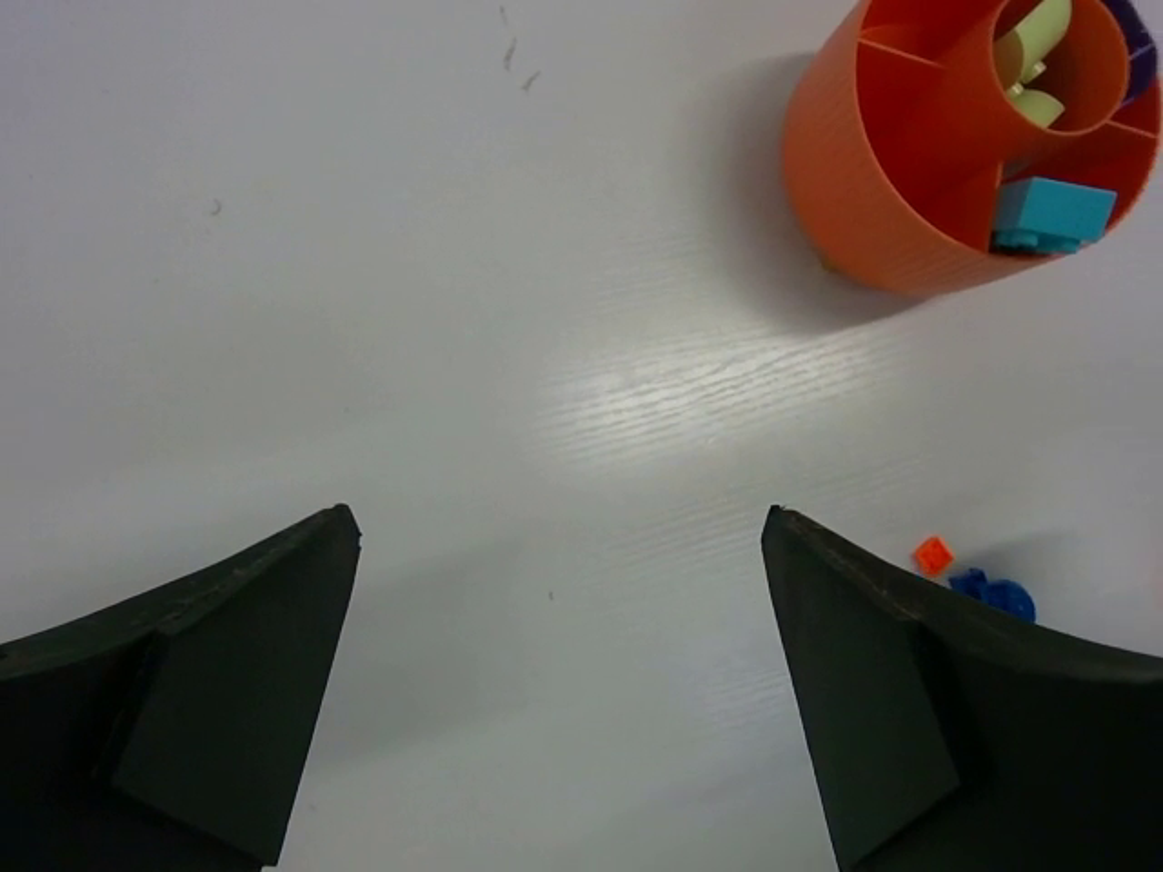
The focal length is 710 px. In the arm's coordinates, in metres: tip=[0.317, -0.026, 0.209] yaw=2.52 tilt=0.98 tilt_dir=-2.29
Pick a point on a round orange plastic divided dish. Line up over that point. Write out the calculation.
Round orange plastic divided dish: pixel (873, 200)
Where the gripper would land: (513, 518)
Offset right in the image: about 0.150 m
Offset up in the image: about 0.134 m
Image right, in the arm's axes = (cos(yaw), sin(yaw)) = (cos(2.52), sin(2.52)) = (-0.813, 0.582)
Image up, in the arm's axes = (-sin(yaw), cos(yaw)) = (-0.582, -0.813)
Move = offset right * image right + offset up * image up = 0.150 * (-0.813, 0.582) + 0.134 * (-0.582, -0.813) = (-0.200, -0.022) m
New position = tip + move = (0.317, -0.026) + (-0.200, -0.022) = (0.117, -0.048) m
Distance to move = sqrt((-0.200)^2 + (-0.022)^2) = 0.201 m
Lined up to begin with (within 0.02 m)? 0.201 >= 0.02, so no
